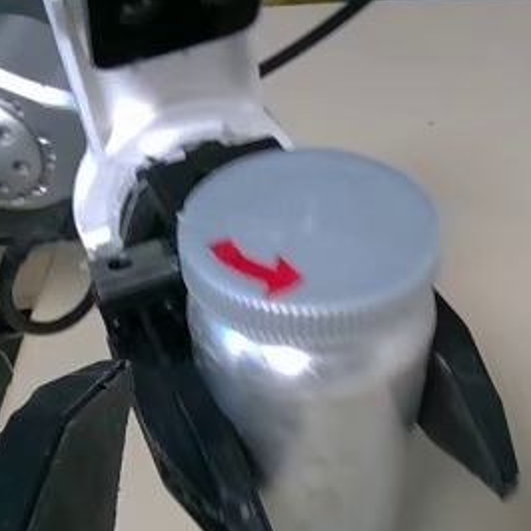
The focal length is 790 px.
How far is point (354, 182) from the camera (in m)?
0.166
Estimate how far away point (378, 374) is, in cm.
15.4
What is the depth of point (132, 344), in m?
0.192
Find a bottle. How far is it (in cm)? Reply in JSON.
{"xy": [314, 402], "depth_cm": 15.4}
